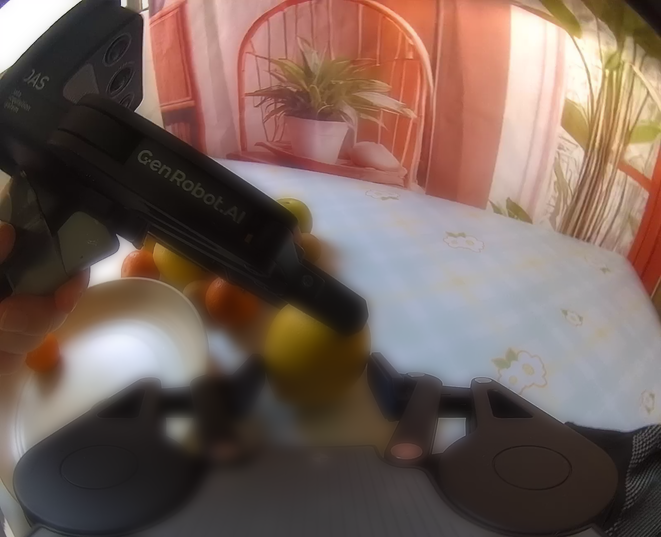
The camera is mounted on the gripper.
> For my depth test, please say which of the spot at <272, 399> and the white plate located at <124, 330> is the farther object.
The white plate located at <124, 330>
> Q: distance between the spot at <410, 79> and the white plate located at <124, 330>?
49.5 cm
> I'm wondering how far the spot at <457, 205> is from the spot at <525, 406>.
36.3 cm
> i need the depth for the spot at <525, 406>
6.6 cm
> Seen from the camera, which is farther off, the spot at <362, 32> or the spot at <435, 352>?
The spot at <362, 32>
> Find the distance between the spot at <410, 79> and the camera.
37.9 cm
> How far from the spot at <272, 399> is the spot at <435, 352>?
11.1 cm
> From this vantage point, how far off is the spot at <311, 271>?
11.5 cm
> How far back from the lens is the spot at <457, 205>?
37.3 cm
